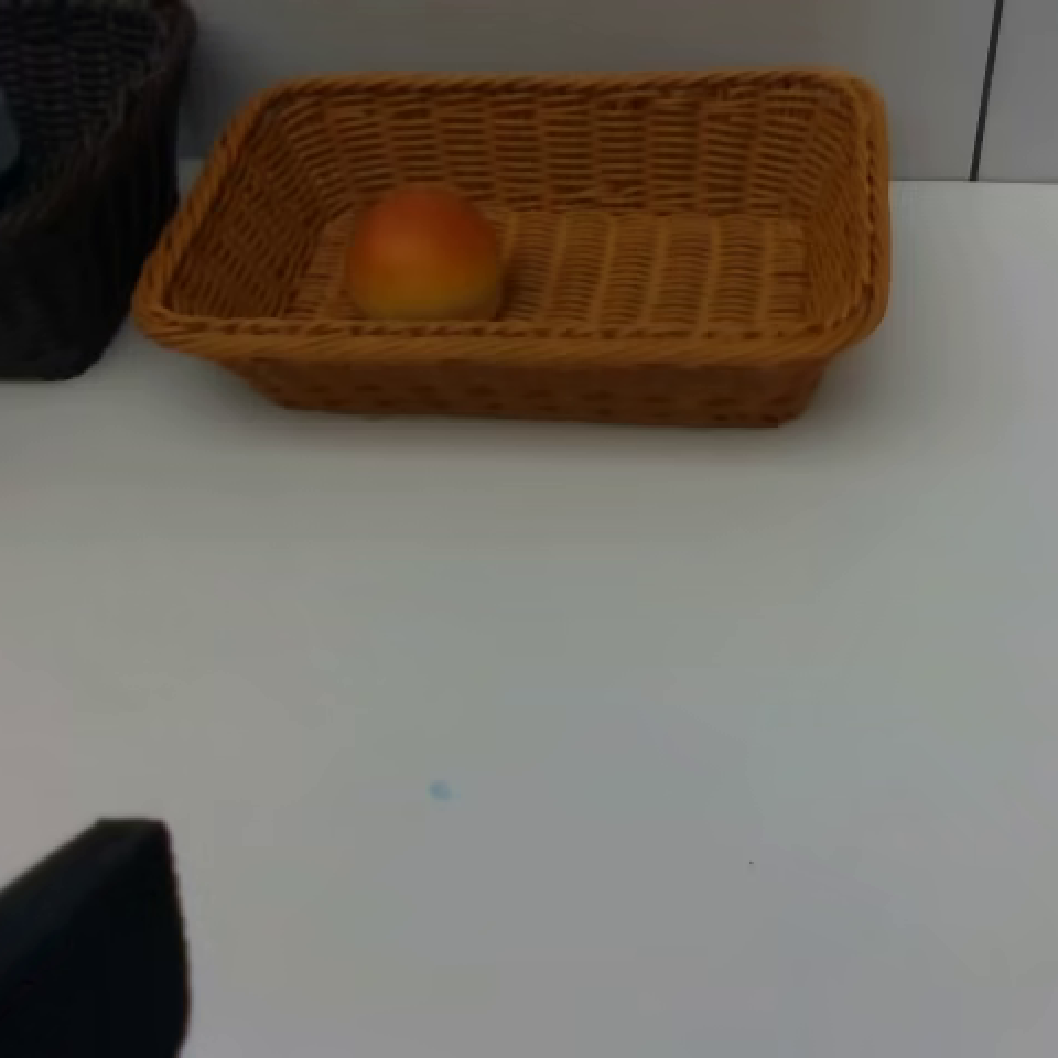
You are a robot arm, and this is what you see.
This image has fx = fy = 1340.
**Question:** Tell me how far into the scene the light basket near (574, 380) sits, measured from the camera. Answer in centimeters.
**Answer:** 53.7

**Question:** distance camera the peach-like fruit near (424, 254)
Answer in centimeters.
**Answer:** 56.3

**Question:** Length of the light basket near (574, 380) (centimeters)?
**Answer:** 30.0

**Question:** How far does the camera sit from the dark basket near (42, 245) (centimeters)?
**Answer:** 54.2

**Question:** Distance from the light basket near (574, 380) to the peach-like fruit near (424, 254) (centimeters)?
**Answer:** 8.8

